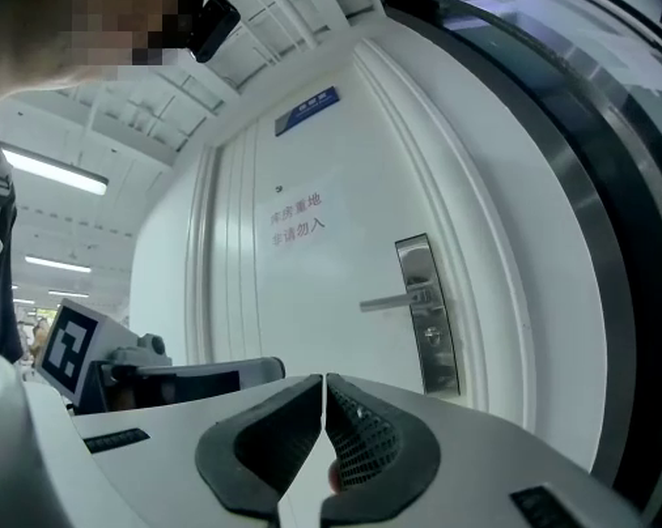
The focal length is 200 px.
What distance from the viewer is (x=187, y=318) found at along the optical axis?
652 mm

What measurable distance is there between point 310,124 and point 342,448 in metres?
0.85

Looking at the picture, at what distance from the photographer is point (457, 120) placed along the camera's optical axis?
0.38 m

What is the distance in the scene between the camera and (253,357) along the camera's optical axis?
537 mm

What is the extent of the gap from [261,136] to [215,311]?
30.98 inches

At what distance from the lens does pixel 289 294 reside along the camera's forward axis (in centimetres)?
52.5

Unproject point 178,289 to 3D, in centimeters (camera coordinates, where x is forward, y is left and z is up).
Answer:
(78.4, 72.7, -11.3)

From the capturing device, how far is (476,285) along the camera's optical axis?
30.2cm

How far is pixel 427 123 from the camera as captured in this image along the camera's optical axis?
400 mm

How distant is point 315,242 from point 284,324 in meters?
0.24

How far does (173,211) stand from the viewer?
104.4 cm

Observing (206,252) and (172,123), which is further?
(172,123)

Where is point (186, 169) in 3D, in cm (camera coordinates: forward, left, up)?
(112.1, 99.8, 68.8)

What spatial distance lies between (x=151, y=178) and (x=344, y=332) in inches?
95.31

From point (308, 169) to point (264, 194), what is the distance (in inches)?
7.30

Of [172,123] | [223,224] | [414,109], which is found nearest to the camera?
[414,109]

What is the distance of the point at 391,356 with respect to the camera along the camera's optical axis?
1.224ft

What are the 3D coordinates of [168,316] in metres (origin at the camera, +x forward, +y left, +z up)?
(0.797, 0.830, -0.261)

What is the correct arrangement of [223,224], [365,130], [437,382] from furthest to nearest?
1. [223,224]
2. [365,130]
3. [437,382]

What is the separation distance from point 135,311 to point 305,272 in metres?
1.67

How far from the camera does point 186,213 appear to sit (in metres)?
0.91

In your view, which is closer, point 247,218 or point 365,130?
point 365,130

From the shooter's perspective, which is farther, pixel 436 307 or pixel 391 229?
pixel 391 229
